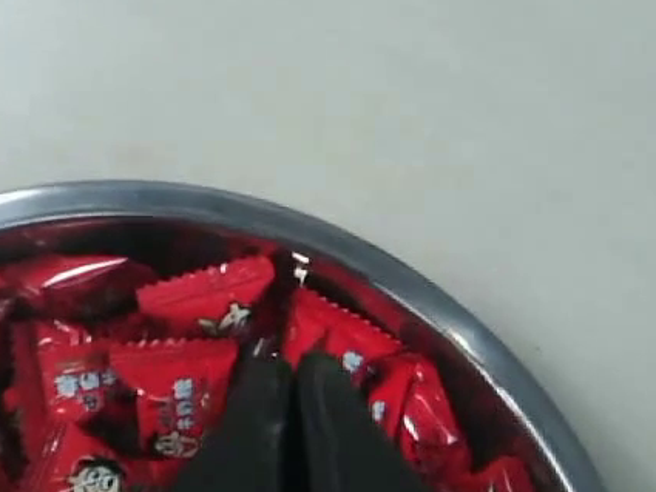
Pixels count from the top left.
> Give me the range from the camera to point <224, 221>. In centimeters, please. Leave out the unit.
16.6
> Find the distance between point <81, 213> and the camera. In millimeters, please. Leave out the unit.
165
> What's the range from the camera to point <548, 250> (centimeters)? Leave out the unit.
20.9
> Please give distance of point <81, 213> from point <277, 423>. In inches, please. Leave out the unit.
3.6
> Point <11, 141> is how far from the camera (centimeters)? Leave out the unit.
19.8
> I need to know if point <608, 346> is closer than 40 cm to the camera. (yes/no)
Yes
